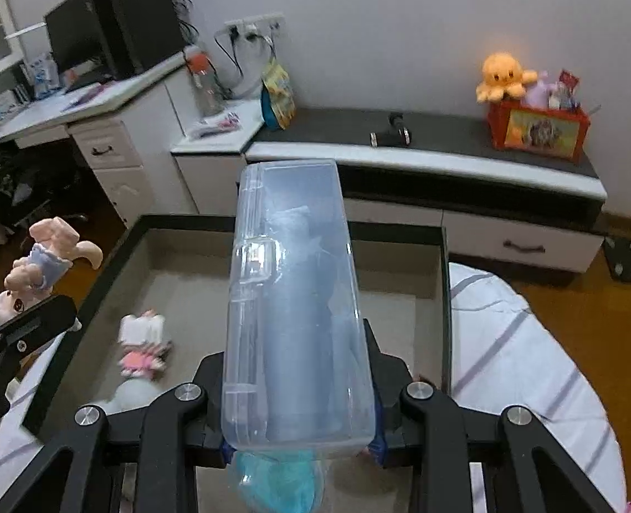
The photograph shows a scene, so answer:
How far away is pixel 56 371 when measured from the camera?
20.2cm

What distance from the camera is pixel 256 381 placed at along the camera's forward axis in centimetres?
7.0

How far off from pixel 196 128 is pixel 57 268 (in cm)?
119.0

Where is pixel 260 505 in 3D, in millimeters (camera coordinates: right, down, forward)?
(-33, 159, 174)

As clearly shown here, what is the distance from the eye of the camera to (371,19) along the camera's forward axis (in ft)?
3.073

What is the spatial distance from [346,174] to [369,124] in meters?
0.235

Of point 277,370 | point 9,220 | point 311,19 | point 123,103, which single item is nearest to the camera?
point 277,370

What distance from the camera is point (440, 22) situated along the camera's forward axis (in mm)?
871

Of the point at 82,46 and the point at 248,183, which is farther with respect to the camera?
the point at 82,46

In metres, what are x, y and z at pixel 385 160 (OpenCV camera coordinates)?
(0.204, -0.273, 0.944)

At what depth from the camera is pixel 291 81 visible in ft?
3.929

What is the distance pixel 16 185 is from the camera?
122.2 centimetres

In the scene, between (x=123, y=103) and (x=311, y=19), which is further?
(x=311, y=19)

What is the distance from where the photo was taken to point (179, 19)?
1.059m

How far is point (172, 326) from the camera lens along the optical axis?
0.278m

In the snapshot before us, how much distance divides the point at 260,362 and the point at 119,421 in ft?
0.132

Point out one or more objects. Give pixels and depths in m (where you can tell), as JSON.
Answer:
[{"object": "figurine", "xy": [42, 268], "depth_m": 0.128}, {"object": "tray", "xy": [446, 307], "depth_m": 0.203}, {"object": "clear plastic lidded box", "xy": [294, 307]}, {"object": "doll", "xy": [144, 343], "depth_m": 0.238}]

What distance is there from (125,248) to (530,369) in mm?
360
